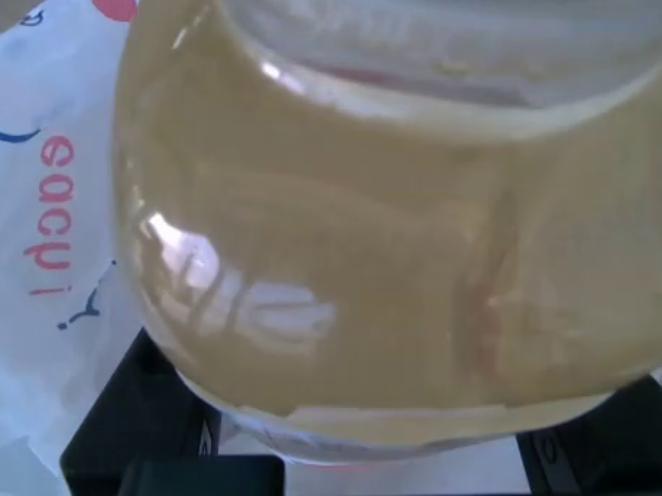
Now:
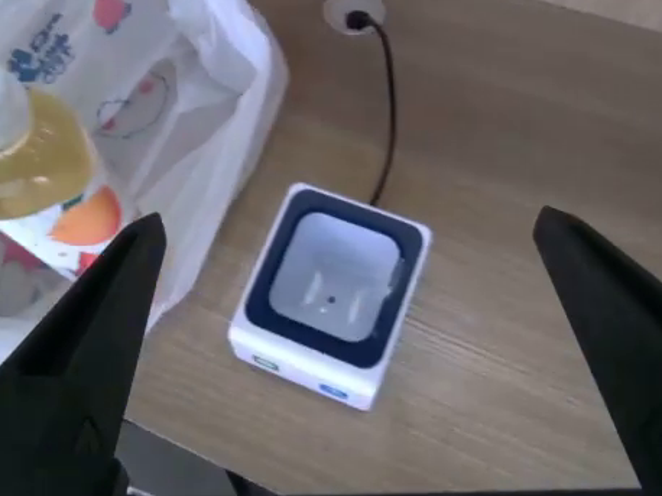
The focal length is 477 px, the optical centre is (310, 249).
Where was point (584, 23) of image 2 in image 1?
out of view
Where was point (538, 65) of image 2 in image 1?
out of view
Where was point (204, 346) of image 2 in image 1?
out of view
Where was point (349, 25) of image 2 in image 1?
out of view
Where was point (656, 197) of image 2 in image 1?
out of view
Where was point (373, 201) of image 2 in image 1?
out of view
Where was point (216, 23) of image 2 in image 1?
out of view
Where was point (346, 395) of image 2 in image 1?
out of view
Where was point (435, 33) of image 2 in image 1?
out of view
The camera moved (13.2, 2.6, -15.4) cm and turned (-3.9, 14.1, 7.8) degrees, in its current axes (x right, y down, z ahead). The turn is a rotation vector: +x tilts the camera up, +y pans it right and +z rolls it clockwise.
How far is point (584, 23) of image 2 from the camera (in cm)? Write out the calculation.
Same point in image 1: out of view, so can't triangulate
Depth by eye ≈ 43.2 cm
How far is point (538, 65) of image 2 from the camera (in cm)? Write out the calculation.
Same point in image 1: out of view, so can't triangulate
Depth by eye ≈ 41.4 cm
